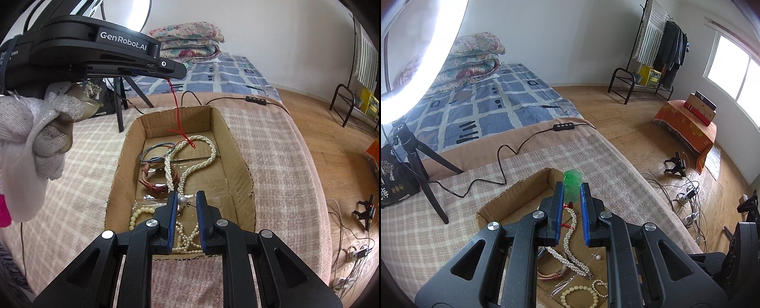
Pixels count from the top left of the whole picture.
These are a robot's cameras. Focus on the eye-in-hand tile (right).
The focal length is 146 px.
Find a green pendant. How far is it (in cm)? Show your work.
Pixel: (572, 185)
Endpoints: (572, 202), (573, 169)
Size in pixels = sqrt((573 - 572)**2 + (202 - 169)**2) = 33 px
True size ~ 2.9 cm
Distance = focal length * true size / size in pixels = 146 * 2.9 / 33 = 12.8 cm
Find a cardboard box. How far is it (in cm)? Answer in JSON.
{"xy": [513, 192], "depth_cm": 22.7}
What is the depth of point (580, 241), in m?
0.22
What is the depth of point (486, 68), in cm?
68.4
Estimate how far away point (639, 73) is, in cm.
164.0
